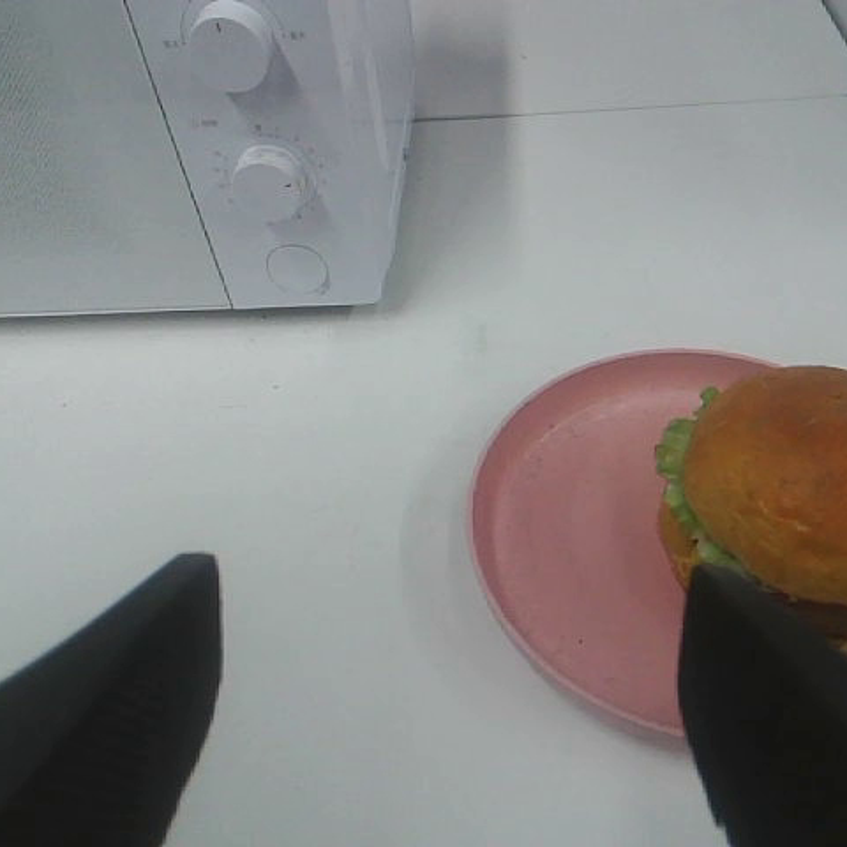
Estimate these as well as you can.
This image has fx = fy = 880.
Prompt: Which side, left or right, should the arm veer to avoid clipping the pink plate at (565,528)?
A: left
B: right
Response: A

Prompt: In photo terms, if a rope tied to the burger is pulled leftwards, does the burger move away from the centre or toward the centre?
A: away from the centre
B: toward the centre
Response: B

